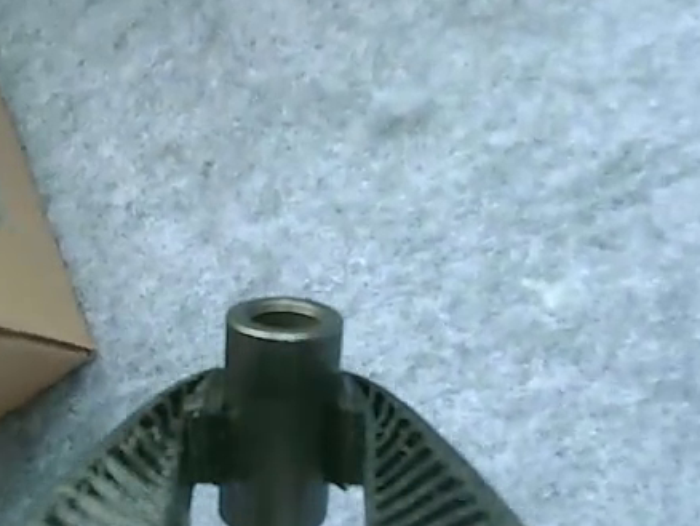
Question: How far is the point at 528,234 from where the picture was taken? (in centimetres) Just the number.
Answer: 16.6

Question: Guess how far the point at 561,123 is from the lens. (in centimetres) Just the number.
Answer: 17.0

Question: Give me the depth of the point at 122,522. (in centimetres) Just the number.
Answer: 8.7

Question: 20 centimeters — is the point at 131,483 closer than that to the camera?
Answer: yes

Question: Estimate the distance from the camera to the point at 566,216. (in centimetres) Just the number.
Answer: 16.5

